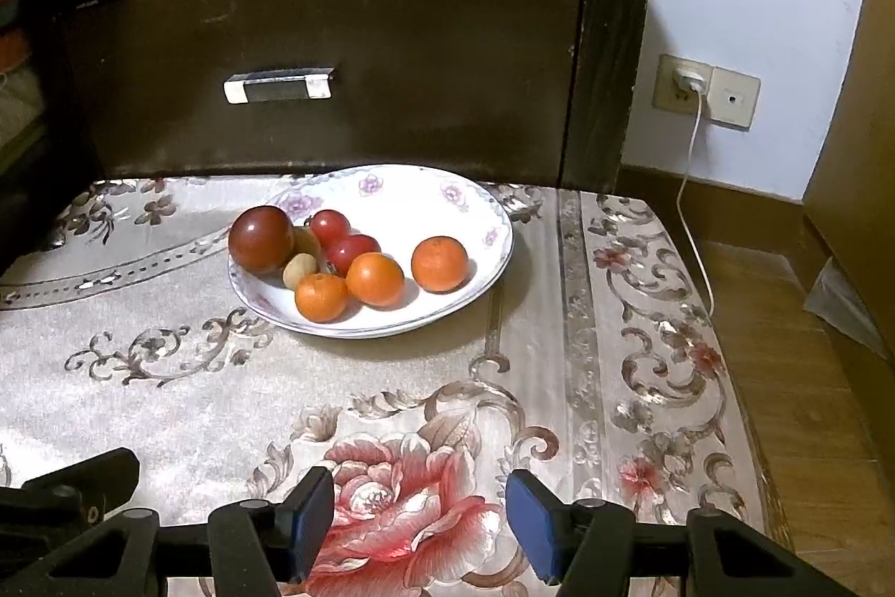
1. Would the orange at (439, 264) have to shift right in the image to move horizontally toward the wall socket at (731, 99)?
yes
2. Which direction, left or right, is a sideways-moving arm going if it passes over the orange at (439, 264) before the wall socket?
right
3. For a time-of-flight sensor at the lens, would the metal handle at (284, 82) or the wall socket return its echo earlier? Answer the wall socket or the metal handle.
the metal handle
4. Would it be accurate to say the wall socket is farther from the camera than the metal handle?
yes
